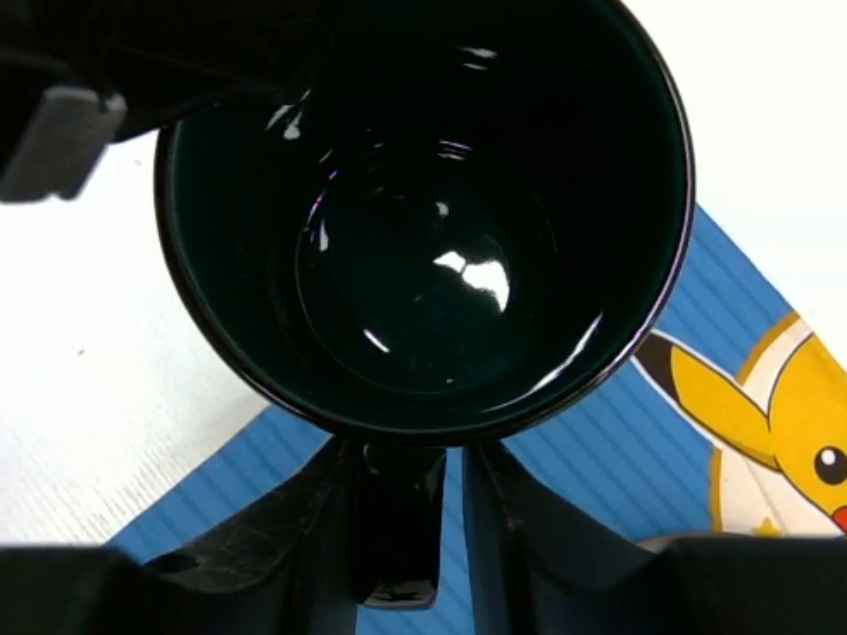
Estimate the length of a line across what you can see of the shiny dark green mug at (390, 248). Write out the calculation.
Real size: about 8.6 cm
Endpoints: (252, 385), (630, 14)
Apparent size = sqrt((630 - 252)^2 + (385 - 14)^2) = 530 px
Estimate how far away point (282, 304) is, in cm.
15.4
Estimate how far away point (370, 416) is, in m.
0.115
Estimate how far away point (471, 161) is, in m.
0.164
